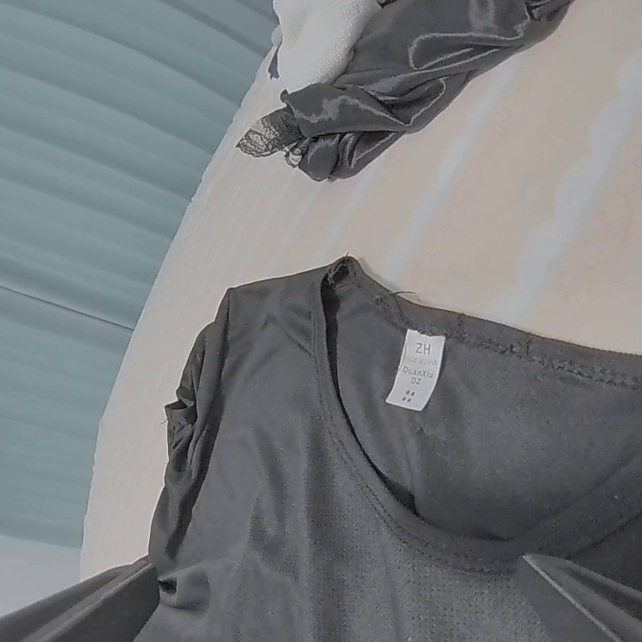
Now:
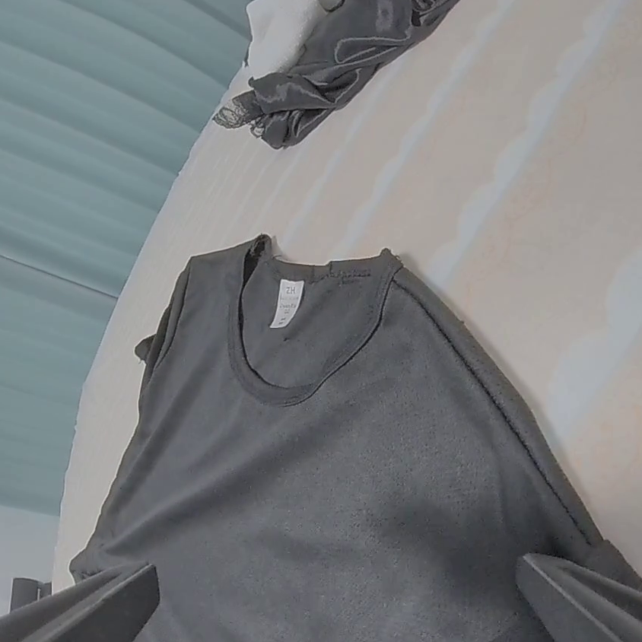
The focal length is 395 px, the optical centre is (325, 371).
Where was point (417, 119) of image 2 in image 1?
[575, 160]
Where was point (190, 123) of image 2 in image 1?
[201, 145]
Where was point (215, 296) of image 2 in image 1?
[254, 386]
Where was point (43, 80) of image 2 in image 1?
[47, 104]
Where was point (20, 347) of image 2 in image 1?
[34, 381]
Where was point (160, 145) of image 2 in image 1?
[170, 170]
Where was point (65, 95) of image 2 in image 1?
[70, 120]
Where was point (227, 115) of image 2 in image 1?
[254, 139]
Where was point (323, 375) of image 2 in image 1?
[464, 593]
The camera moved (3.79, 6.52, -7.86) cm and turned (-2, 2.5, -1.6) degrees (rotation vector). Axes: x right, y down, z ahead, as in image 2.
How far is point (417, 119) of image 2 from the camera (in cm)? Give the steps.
In image 1: (575, 160)
Lens distortion: too large to triangulate
Depth ≈ 20.2 cm
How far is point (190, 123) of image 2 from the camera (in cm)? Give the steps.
In image 1: (201, 145)
Lens distortion: too large to triangulate
Depth ≈ 133.0 cm
